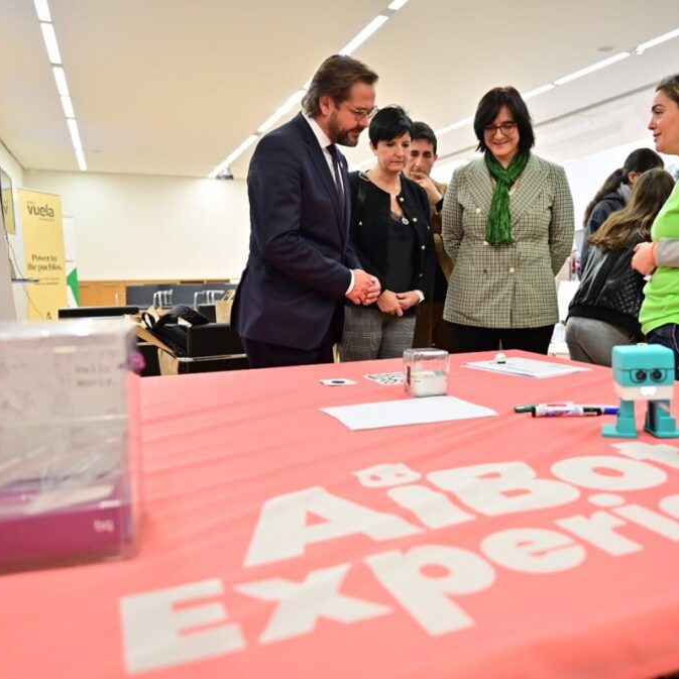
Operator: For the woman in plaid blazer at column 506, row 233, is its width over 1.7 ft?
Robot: No
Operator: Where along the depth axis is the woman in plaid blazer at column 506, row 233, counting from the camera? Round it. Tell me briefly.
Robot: 8 ft, roughly.
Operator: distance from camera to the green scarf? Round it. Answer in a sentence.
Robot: It's about 8 ft away.
